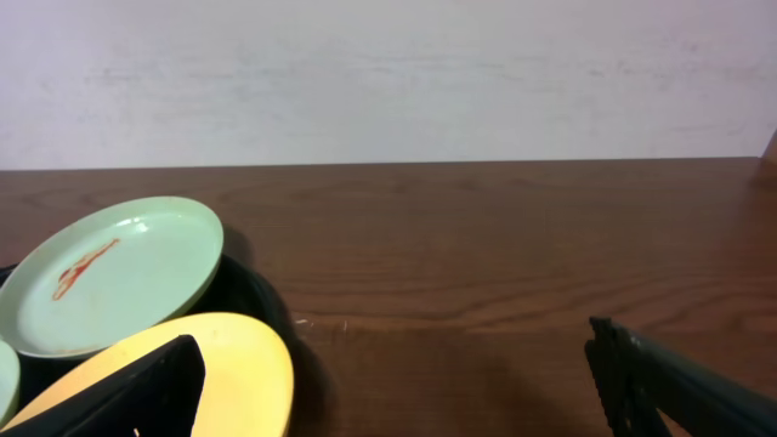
1. Where's the yellow plate at [231, 363] relative to you, gripper frame, all three ways?
105 mm left, 129 mm down, 128 mm forward
